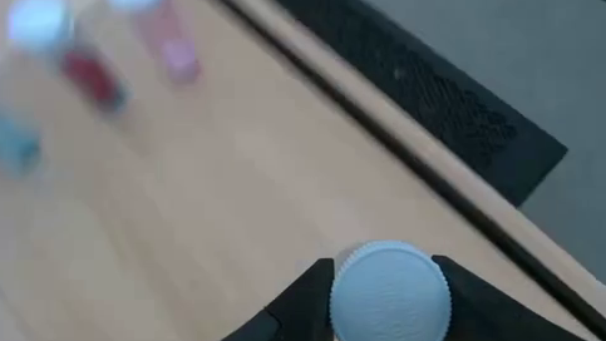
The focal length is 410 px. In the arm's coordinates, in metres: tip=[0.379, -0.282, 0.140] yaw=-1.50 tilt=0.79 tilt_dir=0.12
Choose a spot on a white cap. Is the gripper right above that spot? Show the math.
White cap: at (389, 297)
Going straight down, the gripper lands at: (378, 275)
Offset right in the image ≈ 0.000 m
Offset up in the image ≈ -0.012 m
Image right, in the arm's axes = (cos(yaw), sin(yaw)) = (cos(-1.50), sin(-1.50)) = (0.071, -0.997)
Image up, in the arm's axes = (-sin(yaw), cos(yaw)) = (0.997, 0.071)
Move = offset right * image right + offset up * image up = 0.000 * (0.071, -0.997) + (-0.012) * (0.997, 0.071) = (-0.012, -0.001) m
Goal = tip + move = (0.379, -0.282) + (-0.012, -0.001) = (0.367, -0.283) m
Length of the move = sqrt((-0.012)^2 + (-0.001)^2) = 0.012 m
Lined up (within 0.02 m)? 0.012 < 0.02, so yes
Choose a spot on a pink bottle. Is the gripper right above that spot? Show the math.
Pink bottle: at (141, 4)
Going straight down, the gripper lands at: (378, 275)
Offset right in the image ≈ -0.108 m
Offset up in the image ≈ 0.139 m
Image right, in the arm's axes = (cos(yaw), sin(yaw)) = (cos(-1.50), sin(-1.50)) = (0.071, -0.997)
Image up, in the arm's axes = (-sin(yaw), cos(yaw)) = (0.997, 0.071)
Move = offset right * image right + offset up * image up = -0.108 * (0.071, -0.997) + 0.139 * (0.997, 0.071) = (0.131, 0.118) m
Goal = tip + move = (0.379, -0.282) + (0.131, 0.118) = (0.510, -0.164) m
Length of the move = sqrt(0.131^2 + 0.118^2) = 0.176 m
Lined up (within 0.02 m)? 0.176 >= 0.02, so no
